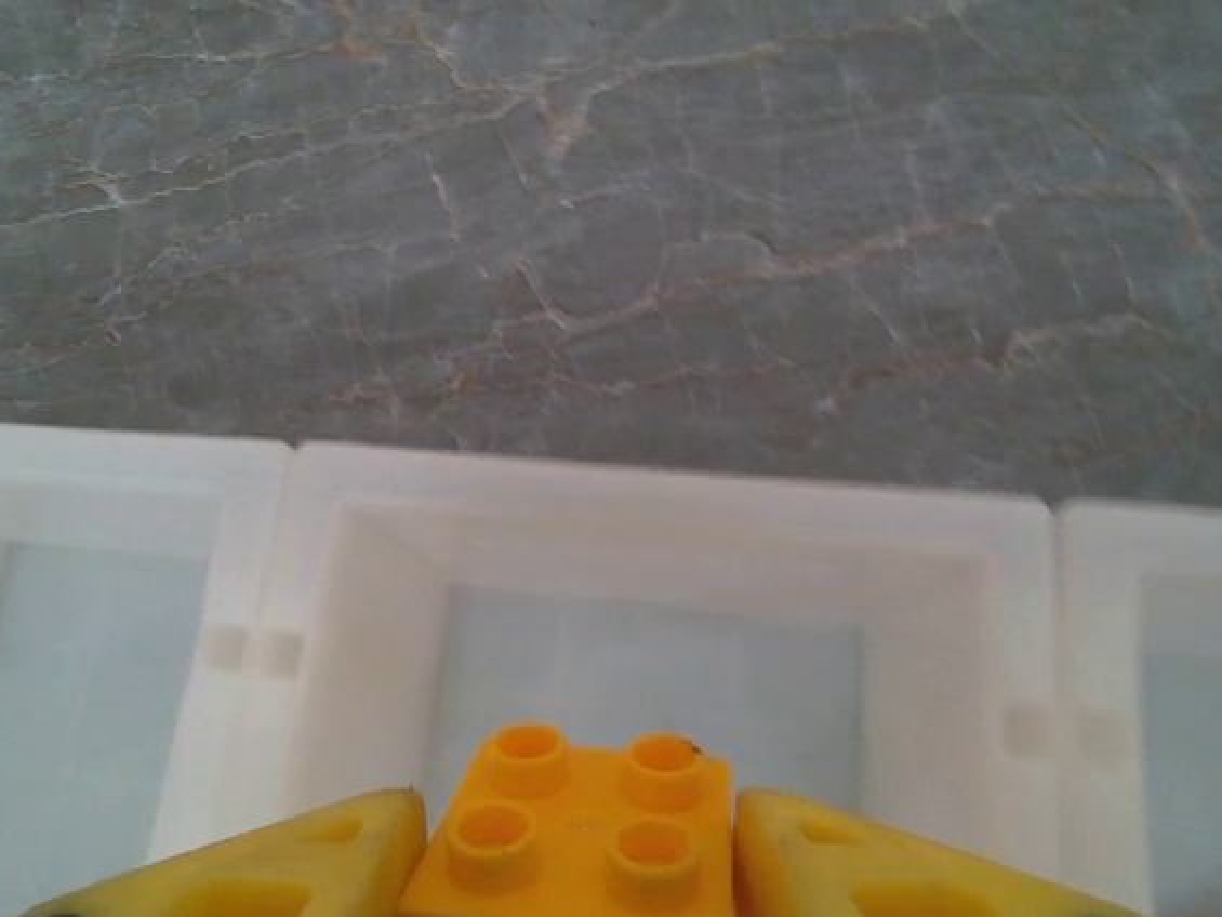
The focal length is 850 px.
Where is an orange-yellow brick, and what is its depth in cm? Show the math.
Location: (572, 866)
Edges: (412, 881), (732, 881)
Apparent size = 732 − 412 = 320 px
True size ≈ 3.0 cm
Distance from the camera = focal length × true size ÷ apparent size = 850 × 3.0 ÷ 320 = 8.0 cm
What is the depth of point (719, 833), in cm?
8.5
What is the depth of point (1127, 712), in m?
0.118
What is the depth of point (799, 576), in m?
0.140
